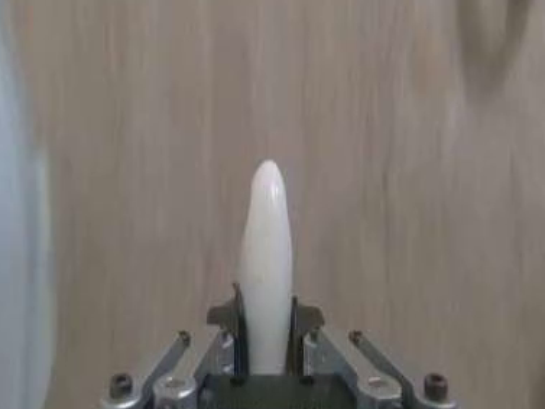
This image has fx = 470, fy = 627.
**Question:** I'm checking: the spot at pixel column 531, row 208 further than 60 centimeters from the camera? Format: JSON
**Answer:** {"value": false}

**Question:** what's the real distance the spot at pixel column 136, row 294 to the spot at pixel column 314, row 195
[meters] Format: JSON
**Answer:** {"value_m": 0.188}

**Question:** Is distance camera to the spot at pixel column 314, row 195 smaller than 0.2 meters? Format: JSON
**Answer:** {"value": false}

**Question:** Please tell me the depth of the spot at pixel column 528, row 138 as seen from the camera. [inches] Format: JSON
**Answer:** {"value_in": 16.8}

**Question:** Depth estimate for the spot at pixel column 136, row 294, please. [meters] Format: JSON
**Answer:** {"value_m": 0.454}

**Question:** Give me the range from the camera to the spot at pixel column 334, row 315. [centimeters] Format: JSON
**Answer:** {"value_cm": 42.1}

